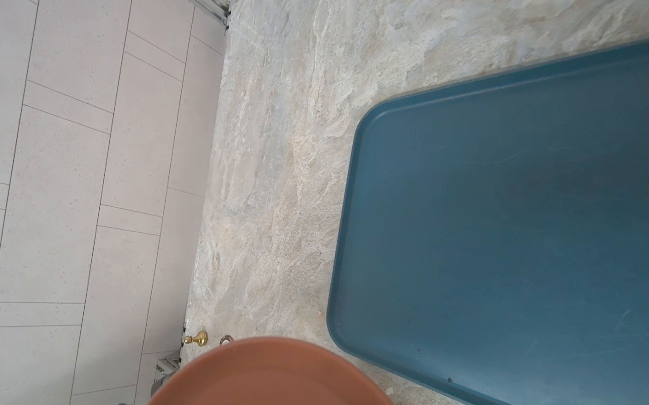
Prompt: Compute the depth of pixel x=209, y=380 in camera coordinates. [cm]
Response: 8.2 cm

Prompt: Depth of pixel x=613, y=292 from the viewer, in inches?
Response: 10.1 in

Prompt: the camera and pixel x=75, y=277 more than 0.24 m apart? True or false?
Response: true

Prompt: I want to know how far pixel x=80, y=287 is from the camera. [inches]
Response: 19.2 in

